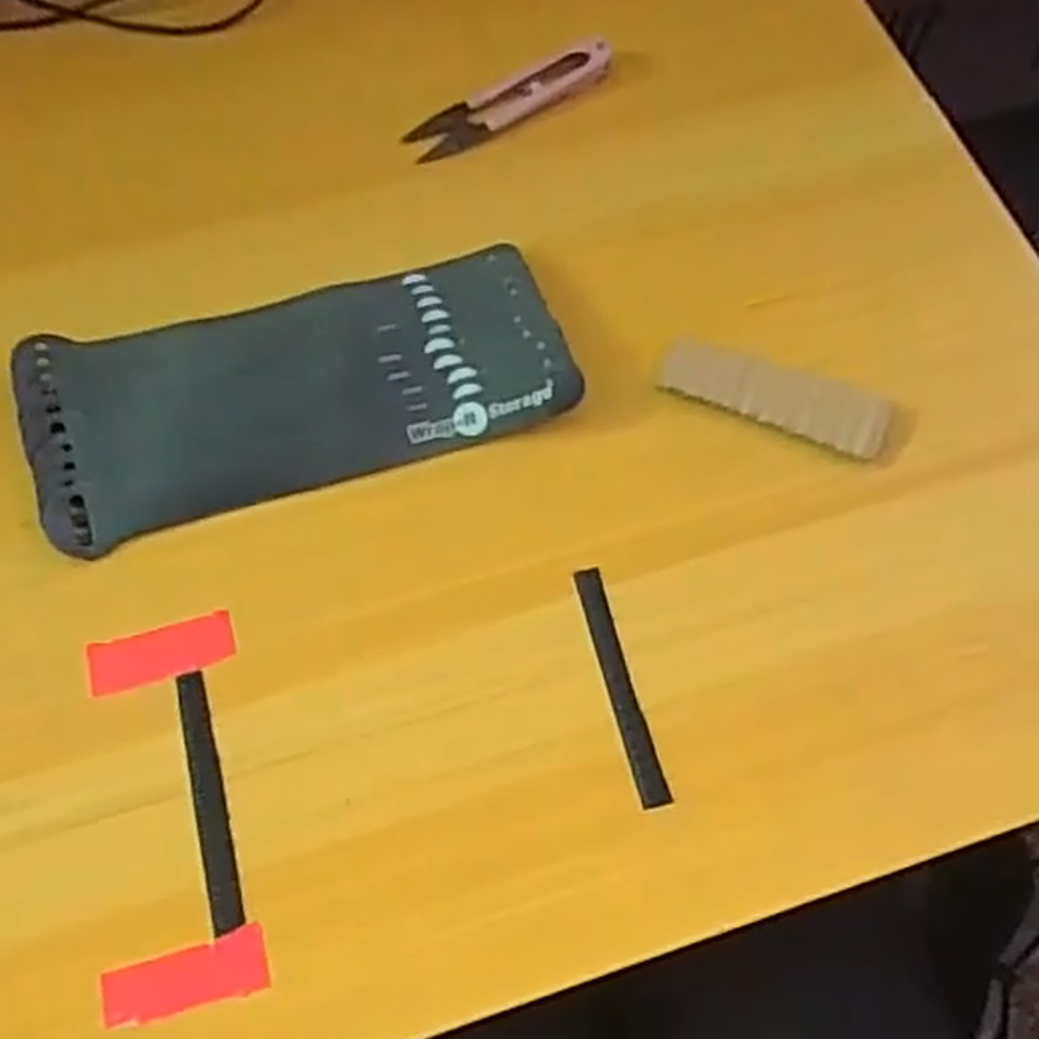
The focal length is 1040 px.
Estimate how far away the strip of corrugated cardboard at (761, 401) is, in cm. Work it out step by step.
Edge pixels: (664, 357), (888, 436)
Actual span ≈ 9.0 cm
Span in pixels = √((888 - 664)² + (436 - 357)²) = 238 px
Depth = focal length · actual span / span in pixels = 1040 · 9.0 / 238 = 39.3 cm
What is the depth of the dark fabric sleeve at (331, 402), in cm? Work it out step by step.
Edge pixels: (27, 457), (563, 333)
Actual span ≈ 20.8 cm
Span in pixels = √((563 - 27)² + (457 - 333)²) = 550 px
Depth = focal length · actual span / span in pixels = 1040 · 20.8 / 550 = 39.3 cm
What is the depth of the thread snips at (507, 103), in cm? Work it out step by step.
Edge pixels: (404, 144), (607, 43)
Actual span ≈ 9.9 cm
Span in pixels = √((607 - 404)² + (144 - 43)²) = 227 px
Depth = focal length · actual span / span in pixels = 1040 · 9.9 / 227 = 45.4 cm
